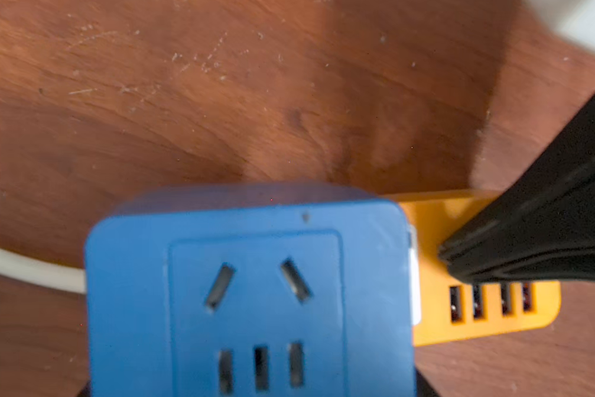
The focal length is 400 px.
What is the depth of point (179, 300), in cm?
6.9
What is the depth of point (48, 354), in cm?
14.8
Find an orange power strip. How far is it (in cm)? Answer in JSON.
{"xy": [464, 310], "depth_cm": 14.9}
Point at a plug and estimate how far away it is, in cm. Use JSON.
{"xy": [252, 364], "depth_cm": 7.0}
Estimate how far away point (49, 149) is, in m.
0.150
